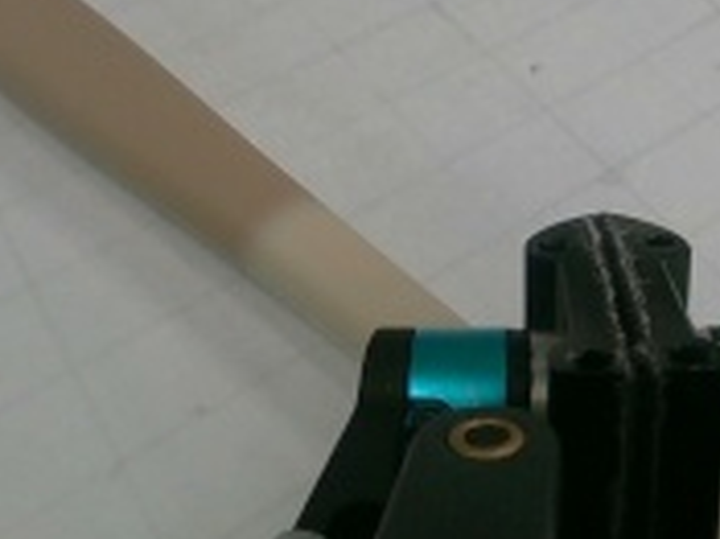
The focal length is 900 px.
The distance between the lens and point (51,438) is fourteen centimetres.
Of point (701,343) and point (261,438), the one with the larger depth is point (261,438).
Point (178,364) appears at a camera distance of fifteen centimetres.
The distance from the camera to point (248,191) comes out to sixteen centimetres.
